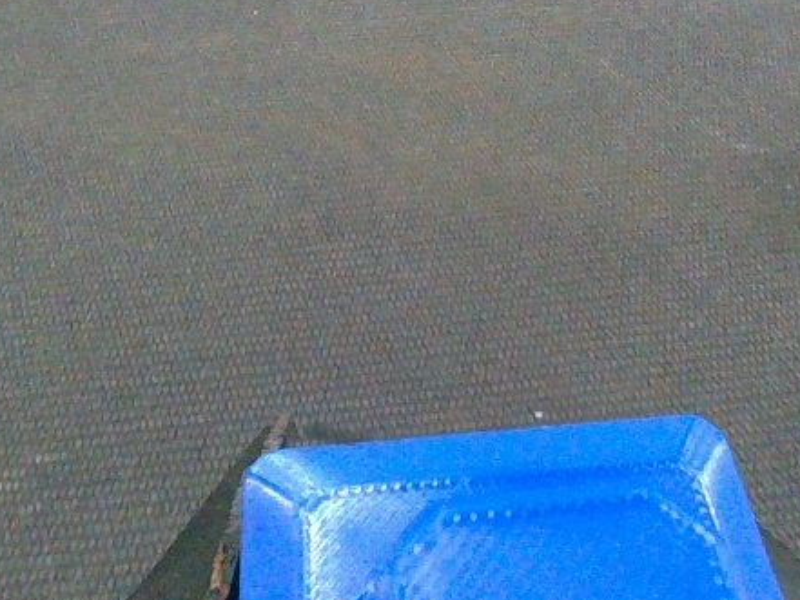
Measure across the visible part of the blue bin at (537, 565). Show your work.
Physical size: about 4.6 cm
Edge pixels: (242, 565), (770, 565)
Apparent size = 770 - 242 = 528 px
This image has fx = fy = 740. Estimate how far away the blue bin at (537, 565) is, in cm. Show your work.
Distance from the camera = focal length * physical size / apparent size = 740 * 4.6 / 528 = 6.4 cm
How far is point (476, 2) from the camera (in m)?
0.228
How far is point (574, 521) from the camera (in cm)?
6.5
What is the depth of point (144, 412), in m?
0.146
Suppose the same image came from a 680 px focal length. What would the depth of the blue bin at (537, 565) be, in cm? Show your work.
Distance from the camera = focal length * physical size / apparent size = 680 * 4.6 / 528 = 5.9 cm
